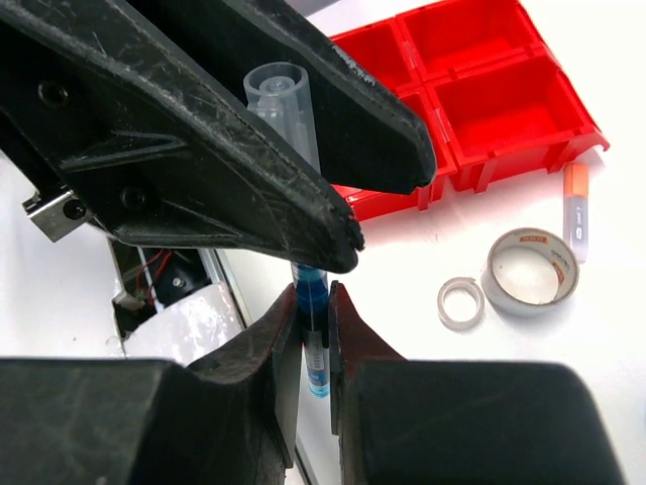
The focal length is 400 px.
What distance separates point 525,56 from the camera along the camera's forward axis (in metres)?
0.442

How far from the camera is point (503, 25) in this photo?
0.525 meters

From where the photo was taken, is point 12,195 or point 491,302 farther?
point 12,195

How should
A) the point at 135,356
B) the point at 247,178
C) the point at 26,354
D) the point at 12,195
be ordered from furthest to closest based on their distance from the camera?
1. the point at 12,195
2. the point at 26,354
3. the point at 135,356
4. the point at 247,178

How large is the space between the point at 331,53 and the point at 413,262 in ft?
1.236

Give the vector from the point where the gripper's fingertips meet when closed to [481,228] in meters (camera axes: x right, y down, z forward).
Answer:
(0.180, -0.032, 0.309)

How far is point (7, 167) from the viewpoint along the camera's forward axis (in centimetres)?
62.7

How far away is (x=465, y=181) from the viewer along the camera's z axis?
455 mm

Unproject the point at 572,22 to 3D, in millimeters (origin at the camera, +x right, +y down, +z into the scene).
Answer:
(334, -300, 542)

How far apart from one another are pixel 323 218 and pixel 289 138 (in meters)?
0.024

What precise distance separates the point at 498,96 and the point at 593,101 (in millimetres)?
125

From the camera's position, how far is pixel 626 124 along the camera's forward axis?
0.473m

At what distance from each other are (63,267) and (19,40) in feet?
1.799

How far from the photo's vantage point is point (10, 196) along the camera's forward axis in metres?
0.603

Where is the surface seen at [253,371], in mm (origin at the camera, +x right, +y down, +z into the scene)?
(-13, 22, 66)

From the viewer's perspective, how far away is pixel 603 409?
1.217 ft

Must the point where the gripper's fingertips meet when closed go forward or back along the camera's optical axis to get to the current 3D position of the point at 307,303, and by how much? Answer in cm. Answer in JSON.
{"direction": "back", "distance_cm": 3.2}

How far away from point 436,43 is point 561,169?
23.8 centimetres

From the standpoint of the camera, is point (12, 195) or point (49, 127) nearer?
point (49, 127)

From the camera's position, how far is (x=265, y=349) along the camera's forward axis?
0.083 meters

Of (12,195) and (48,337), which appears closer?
(48,337)

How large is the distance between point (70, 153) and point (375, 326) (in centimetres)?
37.5

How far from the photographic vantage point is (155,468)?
3.0 cm

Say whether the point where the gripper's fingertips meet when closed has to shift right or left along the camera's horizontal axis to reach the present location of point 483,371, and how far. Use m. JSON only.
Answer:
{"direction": "right", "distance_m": 0.019}

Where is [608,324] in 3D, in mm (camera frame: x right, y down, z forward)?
(280, 86, 397)

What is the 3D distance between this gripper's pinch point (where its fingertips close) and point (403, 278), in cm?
31.7

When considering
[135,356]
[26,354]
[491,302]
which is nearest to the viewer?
[491,302]
